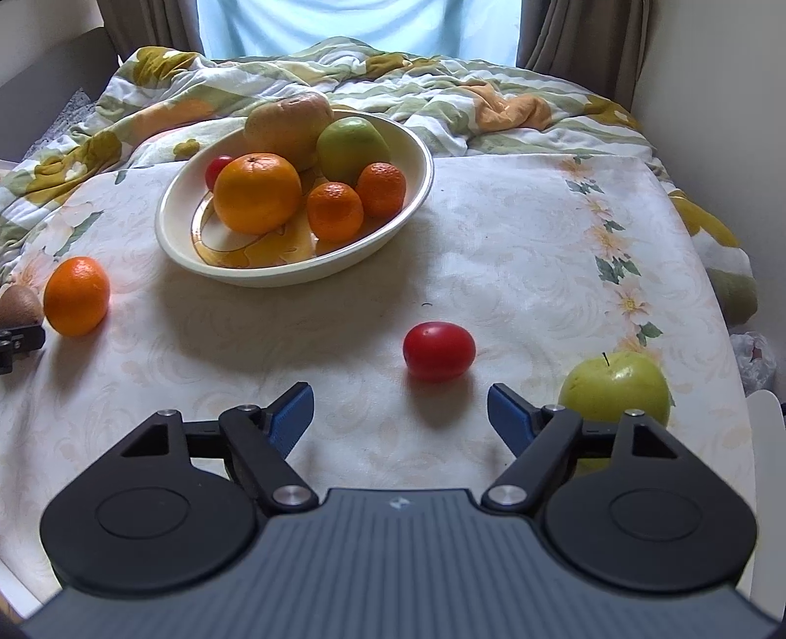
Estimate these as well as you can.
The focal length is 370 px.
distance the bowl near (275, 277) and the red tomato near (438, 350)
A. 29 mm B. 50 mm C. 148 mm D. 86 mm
D
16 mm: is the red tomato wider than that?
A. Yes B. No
A
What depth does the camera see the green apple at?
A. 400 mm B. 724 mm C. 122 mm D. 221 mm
C
